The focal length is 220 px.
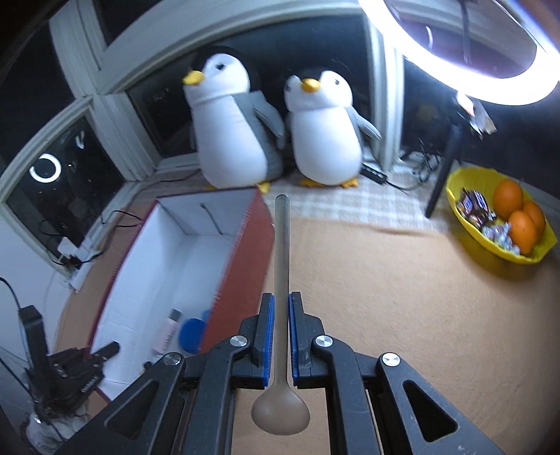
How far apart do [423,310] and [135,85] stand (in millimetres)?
807

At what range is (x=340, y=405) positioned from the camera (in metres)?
0.047

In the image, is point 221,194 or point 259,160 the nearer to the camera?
point 221,194

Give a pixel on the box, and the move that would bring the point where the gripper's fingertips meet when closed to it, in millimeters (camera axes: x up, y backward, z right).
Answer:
(245,245), offset (34, -101, -40)

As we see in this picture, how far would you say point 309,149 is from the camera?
32.6cm

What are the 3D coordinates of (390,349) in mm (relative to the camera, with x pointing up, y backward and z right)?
(-124, -207, 128)

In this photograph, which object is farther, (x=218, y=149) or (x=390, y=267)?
(x=218, y=149)

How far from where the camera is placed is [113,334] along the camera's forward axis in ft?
0.719

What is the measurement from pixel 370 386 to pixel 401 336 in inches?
7.68

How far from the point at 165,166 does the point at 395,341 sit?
738 millimetres

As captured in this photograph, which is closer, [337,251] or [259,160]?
[337,251]

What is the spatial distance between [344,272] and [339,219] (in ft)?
0.308

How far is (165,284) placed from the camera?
1.078ft

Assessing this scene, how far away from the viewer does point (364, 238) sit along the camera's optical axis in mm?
304

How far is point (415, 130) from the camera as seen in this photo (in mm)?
317

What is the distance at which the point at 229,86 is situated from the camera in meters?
0.276

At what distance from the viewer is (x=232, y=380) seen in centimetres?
6.4

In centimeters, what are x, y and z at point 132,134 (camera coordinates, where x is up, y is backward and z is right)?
(33.6, -49.2, -46.0)

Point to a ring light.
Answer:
(465,52)
